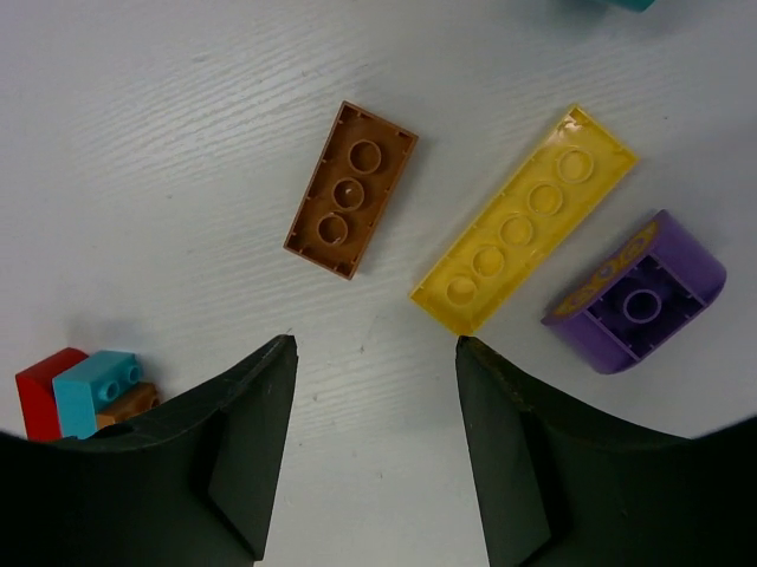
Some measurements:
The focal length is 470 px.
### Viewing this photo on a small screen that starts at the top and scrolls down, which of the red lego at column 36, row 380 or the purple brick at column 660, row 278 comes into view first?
the purple brick

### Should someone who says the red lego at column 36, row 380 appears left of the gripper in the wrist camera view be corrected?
no

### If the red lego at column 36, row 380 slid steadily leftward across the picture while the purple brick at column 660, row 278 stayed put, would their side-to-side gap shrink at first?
no

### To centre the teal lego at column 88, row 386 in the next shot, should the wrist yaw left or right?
left

